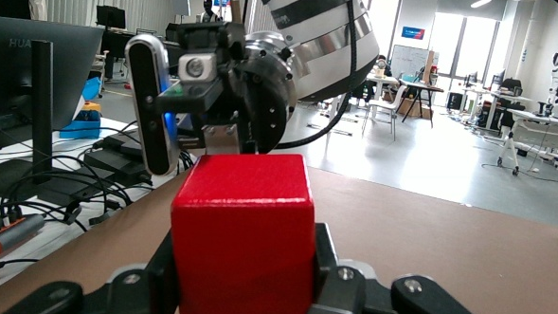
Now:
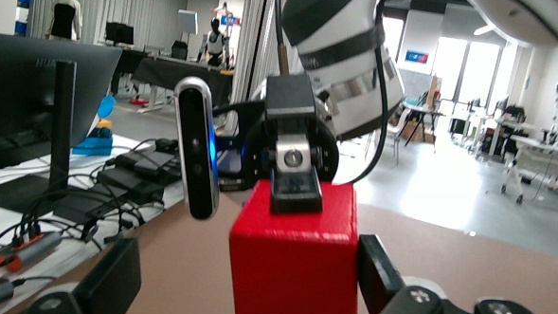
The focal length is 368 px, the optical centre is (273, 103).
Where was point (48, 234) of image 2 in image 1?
[30, 217]
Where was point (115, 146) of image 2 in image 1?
[102, 128]
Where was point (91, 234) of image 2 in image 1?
[74, 216]
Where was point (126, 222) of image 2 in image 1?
[112, 203]
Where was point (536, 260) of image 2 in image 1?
[528, 228]
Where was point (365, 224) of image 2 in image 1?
[356, 198]
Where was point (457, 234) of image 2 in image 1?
[450, 206]
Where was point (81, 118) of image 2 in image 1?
[65, 100]
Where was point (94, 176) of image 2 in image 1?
[81, 159]
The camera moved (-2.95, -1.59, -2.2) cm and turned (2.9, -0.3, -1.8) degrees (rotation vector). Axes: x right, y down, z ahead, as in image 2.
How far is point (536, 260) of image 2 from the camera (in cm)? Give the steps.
Same point in image 1: (528, 228)
Lens distortion: small
Corrected for the turn = (528, 228) rotated by (-2.9, 0.3, 1.8) degrees = (531, 258)
Shift in x = 531 − 536 = -5 px, too small to triangulate
Depth ≈ 105.9 cm
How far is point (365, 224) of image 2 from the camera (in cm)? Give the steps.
Same point in image 1: (356, 198)
Lens distortion: small
Corrected for the turn = (356, 198) rotated by (-2.9, 0.3, 1.8) degrees = (356, 221)
Shift in x = 356 − 365 = -9 px, too small to triangulate
Depth ≈ 108.4 cm
